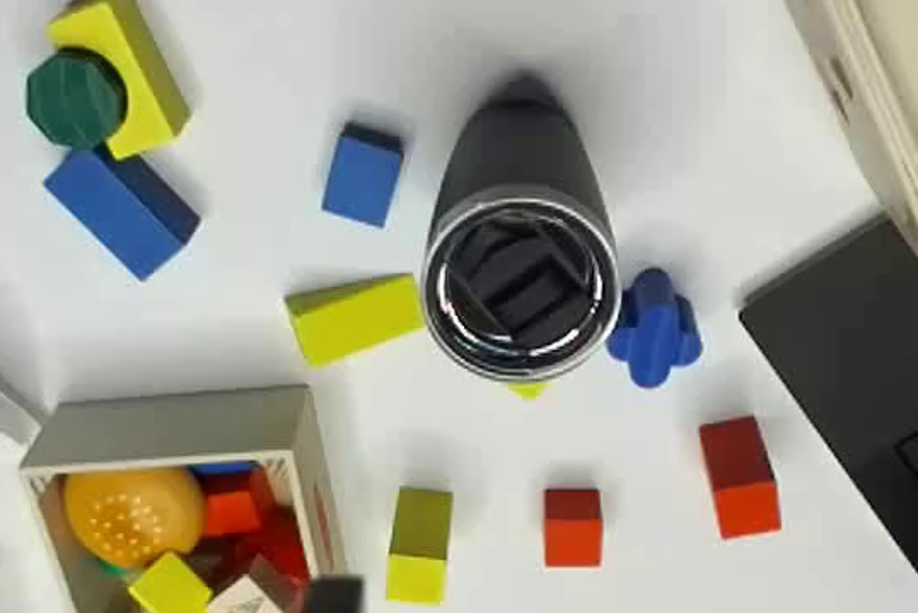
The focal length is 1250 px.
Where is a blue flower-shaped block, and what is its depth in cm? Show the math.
Location: (652, 328)
Opposite edges: (616, 359), (688, 301)
Span in the image = sqrt((688 - 616)**2 + (359 - 301)**2) = 92 px
Real span ~ 4.1 cm
Depth = focal length * real span / span in the image = 1250 * 4.1 / 92 = 55.7 cm
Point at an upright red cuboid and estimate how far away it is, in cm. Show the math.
Location: (741, 480)
Opposite edges: (728, 419), (753, 536)
Span in the image = sqrt((753 - 728)**2 + (536 - 419)**2) = 120 px
Real span ~ 6.0 cm
Depth = focal length * real span / span in the image = 1250 * 6.0 / 120 = 62.5 cm
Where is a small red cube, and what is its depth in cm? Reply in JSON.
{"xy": [575, 526], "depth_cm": 63.3}
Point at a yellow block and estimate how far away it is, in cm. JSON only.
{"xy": [418, 548], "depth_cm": 62.3}
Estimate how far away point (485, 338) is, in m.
0.461
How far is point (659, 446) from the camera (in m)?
0.639
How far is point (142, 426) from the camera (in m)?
0.607
